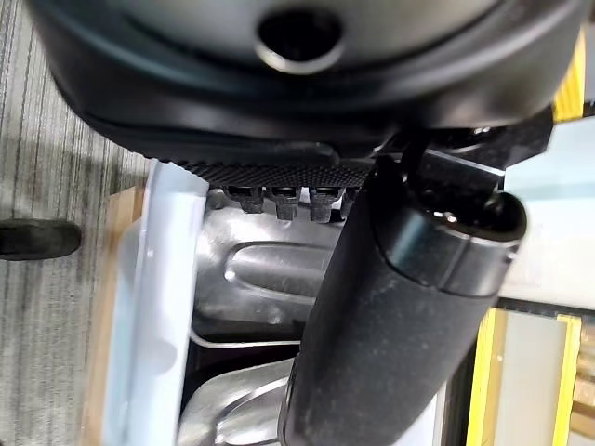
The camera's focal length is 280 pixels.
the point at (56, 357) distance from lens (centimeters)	50.2
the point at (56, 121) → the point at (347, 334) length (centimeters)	63.2
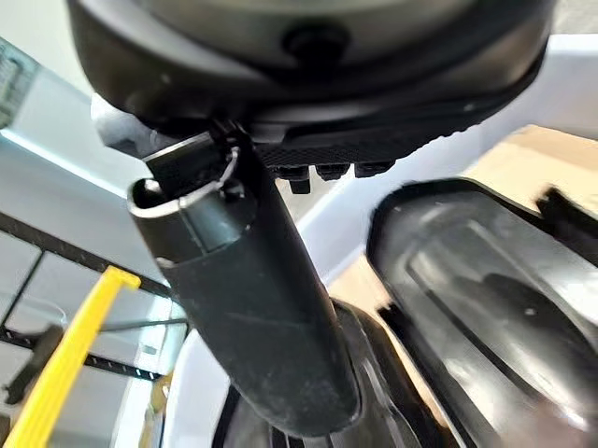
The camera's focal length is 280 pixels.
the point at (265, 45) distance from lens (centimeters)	4.6
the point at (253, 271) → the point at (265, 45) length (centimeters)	4.5
